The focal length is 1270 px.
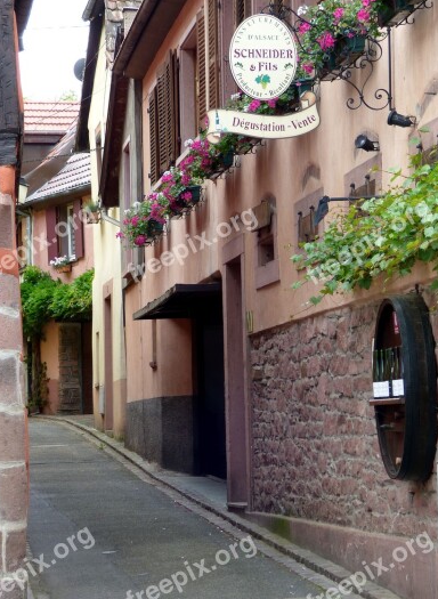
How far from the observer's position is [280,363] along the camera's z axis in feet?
37.4

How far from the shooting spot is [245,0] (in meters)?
12.4

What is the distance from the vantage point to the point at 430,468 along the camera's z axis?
25.5 feet

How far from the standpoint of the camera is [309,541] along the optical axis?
1033 centimetres

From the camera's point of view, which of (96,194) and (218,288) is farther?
(96,194)

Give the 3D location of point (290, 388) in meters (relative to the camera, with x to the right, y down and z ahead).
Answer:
(0.62, 0.77, 11.04)

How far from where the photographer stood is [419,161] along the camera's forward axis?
7.41 metres

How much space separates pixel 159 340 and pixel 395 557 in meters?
9.61

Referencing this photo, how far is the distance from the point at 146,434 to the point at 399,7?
11.8 meters

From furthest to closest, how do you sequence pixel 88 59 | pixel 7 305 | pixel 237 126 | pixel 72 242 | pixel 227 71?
pixel 72 242 → pixel 88 59 → pixel 227 71 → pixel 237 126 → pixel 7 305

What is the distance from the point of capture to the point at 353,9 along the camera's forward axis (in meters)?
8.45

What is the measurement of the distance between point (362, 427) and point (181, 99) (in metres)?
7.62

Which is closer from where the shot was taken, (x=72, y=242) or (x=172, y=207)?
(x=172, y=207)

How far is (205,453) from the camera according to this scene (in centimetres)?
1710

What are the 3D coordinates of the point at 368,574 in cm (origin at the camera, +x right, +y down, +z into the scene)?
(104, 191, 882)

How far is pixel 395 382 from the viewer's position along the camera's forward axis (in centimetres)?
808

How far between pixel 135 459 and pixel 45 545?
7.53 meters

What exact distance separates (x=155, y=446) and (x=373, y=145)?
9943 millimetres

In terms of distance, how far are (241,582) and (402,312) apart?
9.17ft

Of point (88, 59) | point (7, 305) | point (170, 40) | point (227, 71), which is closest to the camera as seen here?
point (7, 305)

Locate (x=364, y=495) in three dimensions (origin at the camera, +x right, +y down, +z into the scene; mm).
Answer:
(1035, 1396, 9042)

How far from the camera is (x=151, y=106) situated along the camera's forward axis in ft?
59.6
